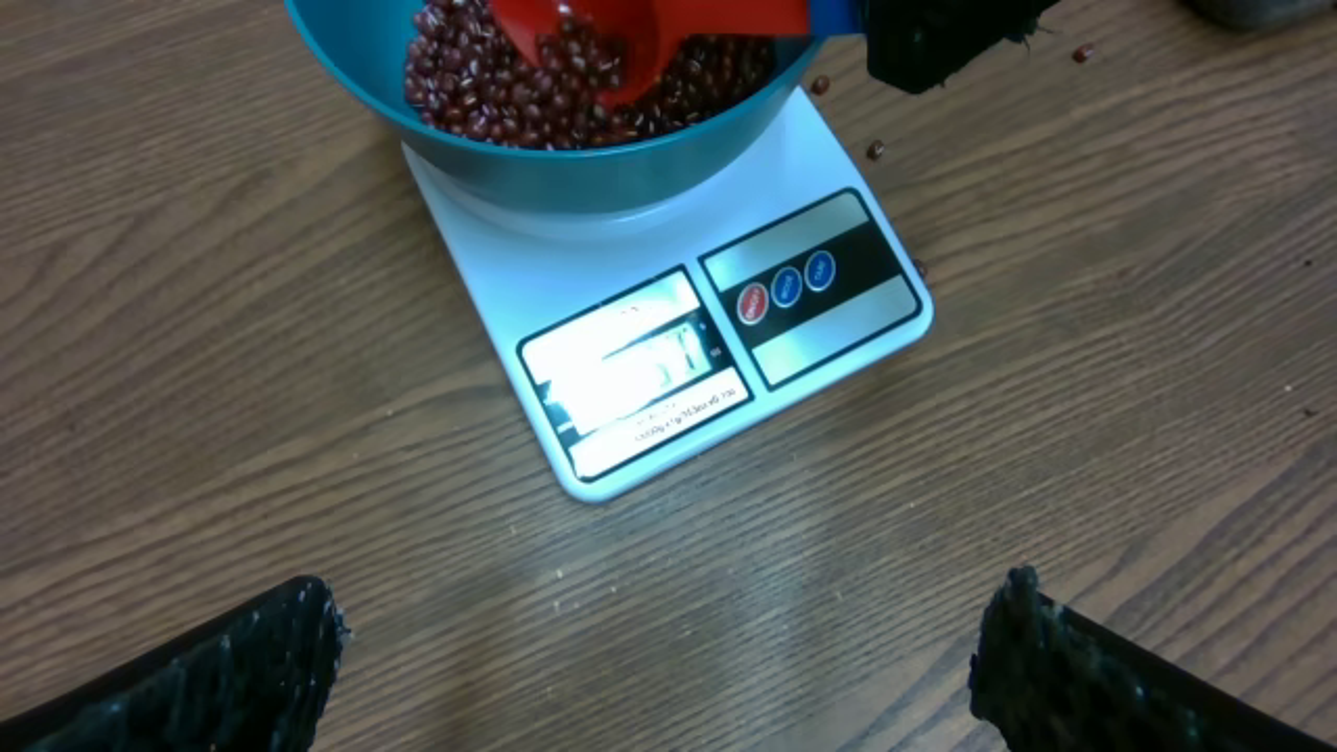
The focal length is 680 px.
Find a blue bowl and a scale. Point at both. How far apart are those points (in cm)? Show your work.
Blue bowl: pixel (360, 32), depth ≈ 21.3 cm
Scale: pixel (679, 312), depth ≈ 24.5 cm
Offset in the image plane ≈ 13.3 cm
Depth offset = 24.5 − 21.3 = 3.2 cm
Total distance = √(offset in the image plane² + depth offset²) = √(13.3² + 3.2²) = 13.7 cm
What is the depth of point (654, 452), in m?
0.234
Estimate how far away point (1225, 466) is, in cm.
25.1
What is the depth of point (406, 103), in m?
0.230
